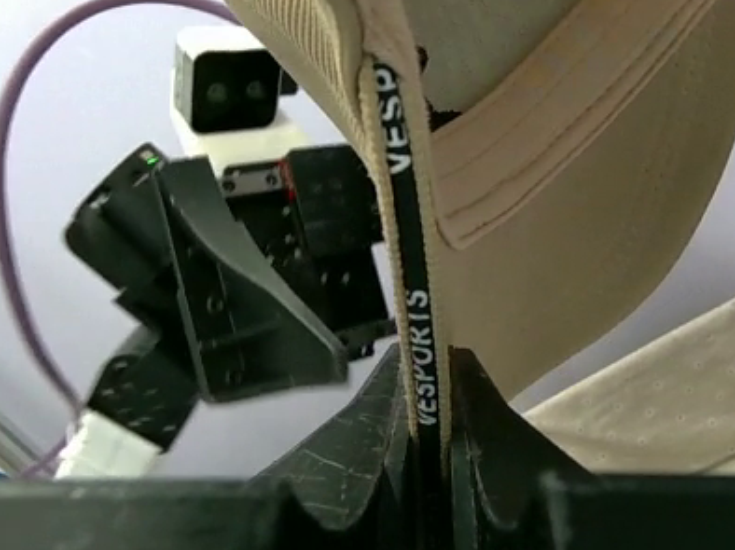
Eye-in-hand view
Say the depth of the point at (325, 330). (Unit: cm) Somewhere near 24 centimetres.
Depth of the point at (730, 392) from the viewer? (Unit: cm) 73 centimetres or so.
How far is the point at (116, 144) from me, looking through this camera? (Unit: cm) Its depth is about 74 centimetres.
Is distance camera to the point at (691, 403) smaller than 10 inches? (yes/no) No
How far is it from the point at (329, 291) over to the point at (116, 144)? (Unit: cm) Estimated: 48 centimetres.
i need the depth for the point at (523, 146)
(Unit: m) Somewhere near 0.13 metres.
